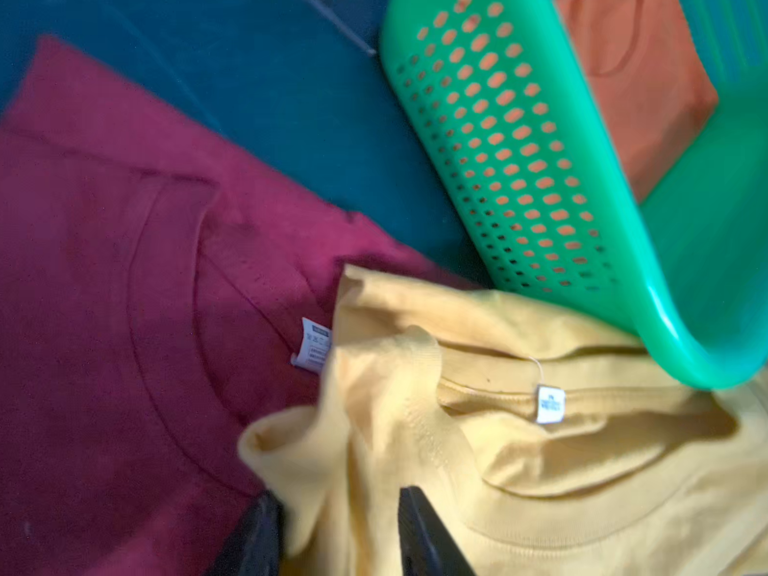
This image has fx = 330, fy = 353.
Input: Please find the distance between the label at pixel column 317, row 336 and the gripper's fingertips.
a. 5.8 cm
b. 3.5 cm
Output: a.
